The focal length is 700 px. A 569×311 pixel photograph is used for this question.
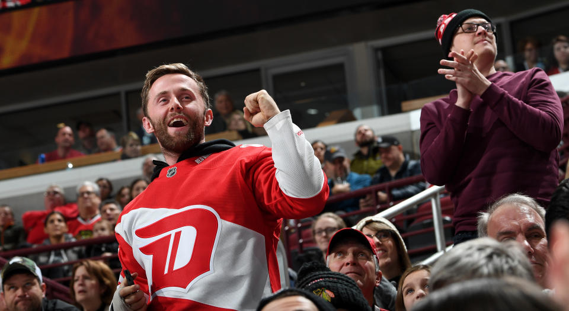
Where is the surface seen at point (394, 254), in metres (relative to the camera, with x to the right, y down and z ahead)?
(0.62, 0.55, 3.90)

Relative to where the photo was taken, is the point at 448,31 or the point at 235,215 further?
the point at 448,31

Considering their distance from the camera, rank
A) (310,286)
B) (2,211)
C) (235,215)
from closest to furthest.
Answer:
1. (235,215)
2. (310,286)
3. (2,211)

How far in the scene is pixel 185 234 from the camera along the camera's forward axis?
216 centimetres

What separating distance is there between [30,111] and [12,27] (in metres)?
2.86

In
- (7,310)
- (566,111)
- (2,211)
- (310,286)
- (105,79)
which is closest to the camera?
(310,286)

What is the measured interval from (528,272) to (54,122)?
13428 millimetres

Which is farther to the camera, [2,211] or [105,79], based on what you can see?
[105,79]

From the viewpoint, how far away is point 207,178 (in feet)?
7.45

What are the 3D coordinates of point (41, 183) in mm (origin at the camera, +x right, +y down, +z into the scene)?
(-4073, 477, 11688)

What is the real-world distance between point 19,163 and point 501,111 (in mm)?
10871

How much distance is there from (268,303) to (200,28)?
9.51 meters

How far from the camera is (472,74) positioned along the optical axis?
2.61 m

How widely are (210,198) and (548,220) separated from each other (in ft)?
3.27

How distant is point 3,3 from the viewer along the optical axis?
38.4 ft

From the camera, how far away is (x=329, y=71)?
12703 mm

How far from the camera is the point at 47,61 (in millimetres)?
11641

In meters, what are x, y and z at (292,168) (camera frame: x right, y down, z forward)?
(0.02, 0.04, 1.97)

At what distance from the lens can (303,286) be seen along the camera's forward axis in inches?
102

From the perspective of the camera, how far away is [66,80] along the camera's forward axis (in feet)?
45.2

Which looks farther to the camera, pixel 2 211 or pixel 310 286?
pixel 2 211

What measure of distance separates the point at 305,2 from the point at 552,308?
32.0 feet

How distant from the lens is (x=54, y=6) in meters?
11.5
